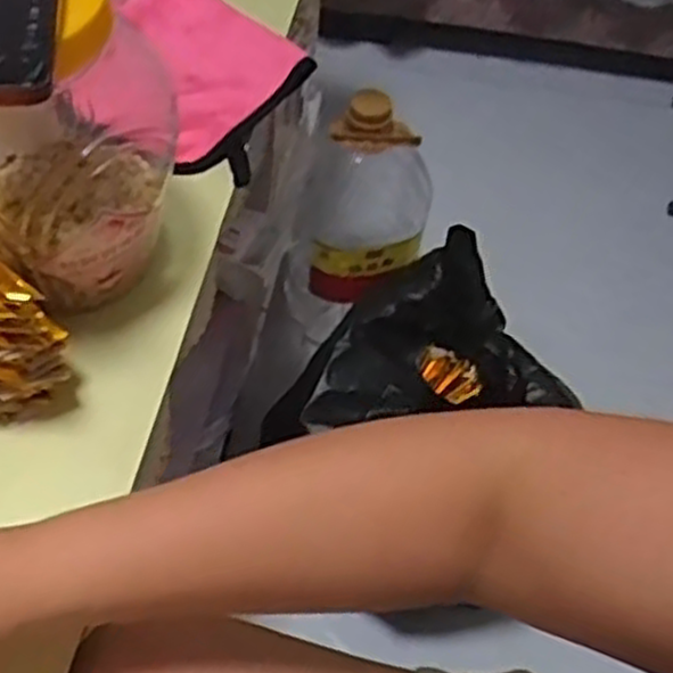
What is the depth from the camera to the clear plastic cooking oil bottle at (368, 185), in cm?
100.8
